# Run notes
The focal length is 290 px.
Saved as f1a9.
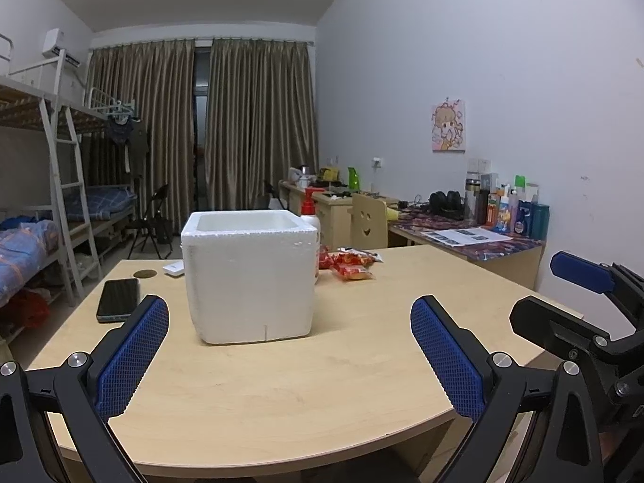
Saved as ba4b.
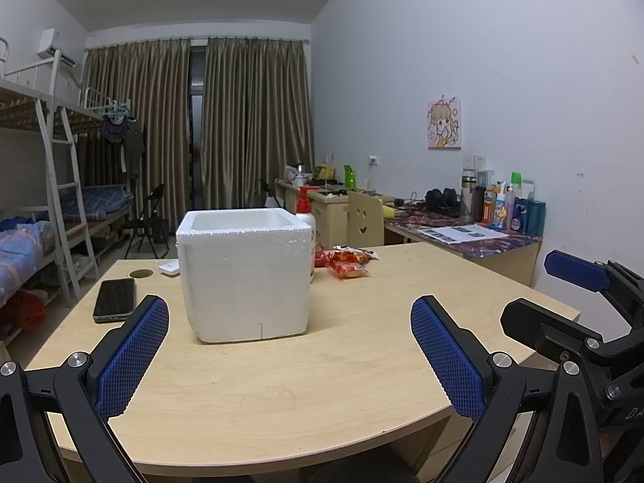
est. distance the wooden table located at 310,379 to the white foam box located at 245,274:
5.9 inches.
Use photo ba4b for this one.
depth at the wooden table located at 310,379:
11.5 inches.
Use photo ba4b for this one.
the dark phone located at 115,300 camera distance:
16.9 inches.
